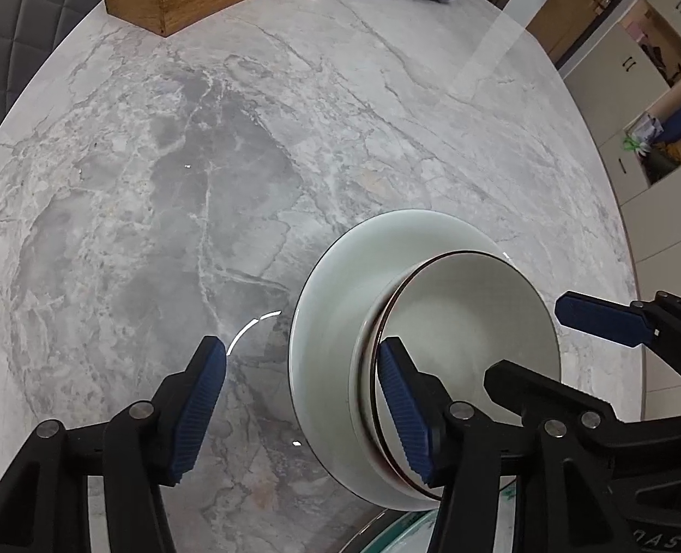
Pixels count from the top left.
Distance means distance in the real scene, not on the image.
Question: How far does the point at (572,341) sit from the point at (148,56)?
Answer: approx 53.1 centimetres

Question: From this vantage point, how far off is the point at (148,56)?
Answer: Somewhere near 24.2 centimetres.

Question: What distance is the point at (186,295) from the camera at?
Answer: 19.8 centimetres from the camera.

Question: I'd like to know the distance between the point at (186,295) and the point at (439,109).
Answer: Around 31.6 centimetres, point to point.

Question: Estimate the camera's range to the point at (360,420).
Answer: Maybe 12.5 centimetres.

